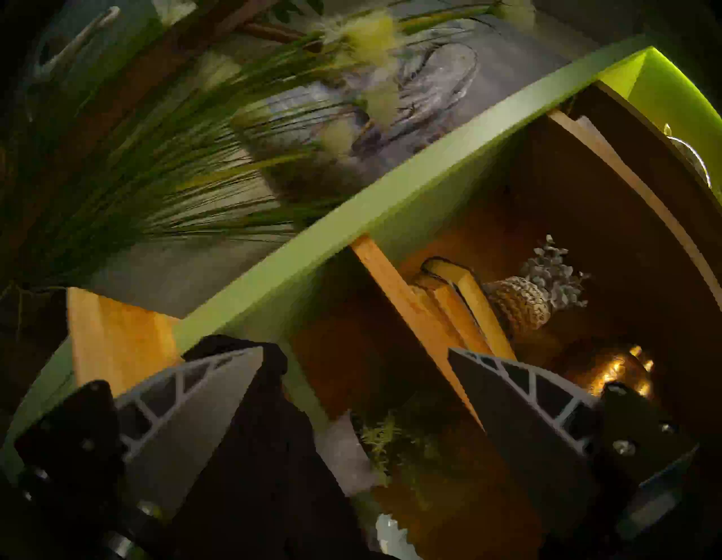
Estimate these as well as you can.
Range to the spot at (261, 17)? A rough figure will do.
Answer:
14 in.
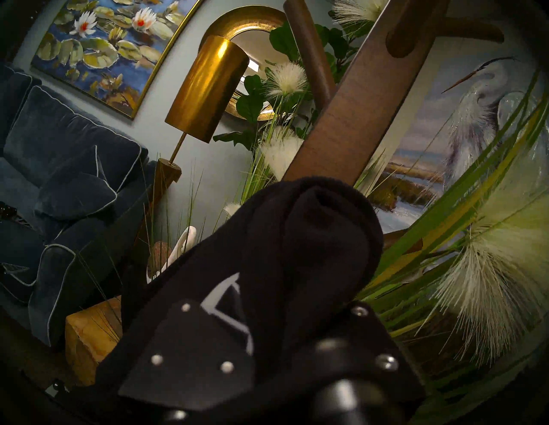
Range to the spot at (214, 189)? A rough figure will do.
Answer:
60 in.
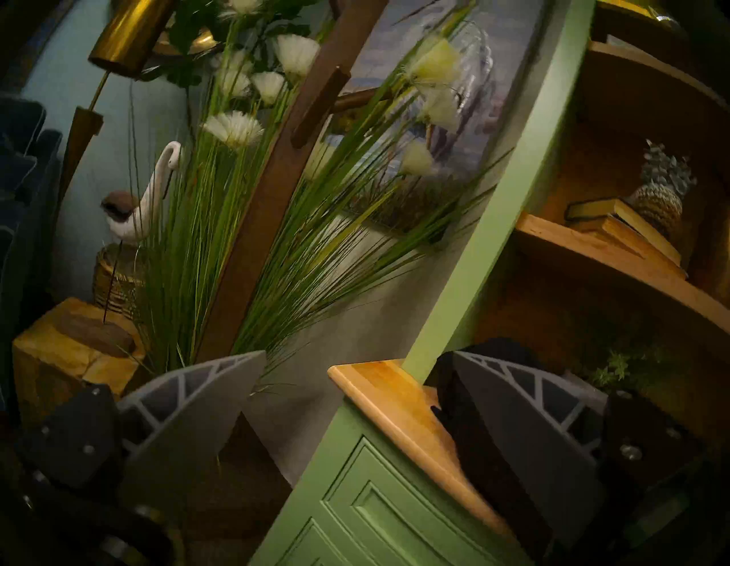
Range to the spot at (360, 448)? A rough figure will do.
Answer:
14 in.
